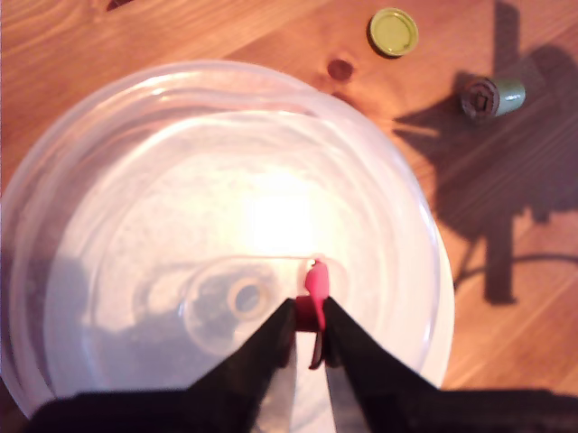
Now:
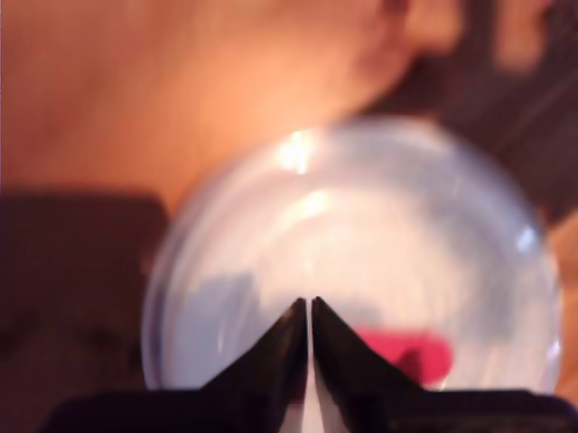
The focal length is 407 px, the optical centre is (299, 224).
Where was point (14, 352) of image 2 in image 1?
out of view
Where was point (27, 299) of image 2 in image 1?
out of view
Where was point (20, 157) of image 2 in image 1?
out of view
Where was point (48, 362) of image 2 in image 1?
out of view
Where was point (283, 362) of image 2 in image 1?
on the gripper
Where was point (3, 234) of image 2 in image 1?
out of view
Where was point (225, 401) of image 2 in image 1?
on the gripper
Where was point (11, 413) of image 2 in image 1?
out of view
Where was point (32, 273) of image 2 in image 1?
out of view
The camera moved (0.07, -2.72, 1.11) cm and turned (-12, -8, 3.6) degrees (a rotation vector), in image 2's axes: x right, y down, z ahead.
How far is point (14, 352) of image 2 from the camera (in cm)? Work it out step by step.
In image 1: out of view, so can't triangulate
Depth ~ 19.3 cm
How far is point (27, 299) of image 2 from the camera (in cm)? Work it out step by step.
In image 1: out of view, so can't triangulate
Depth ~ 19.0 cm
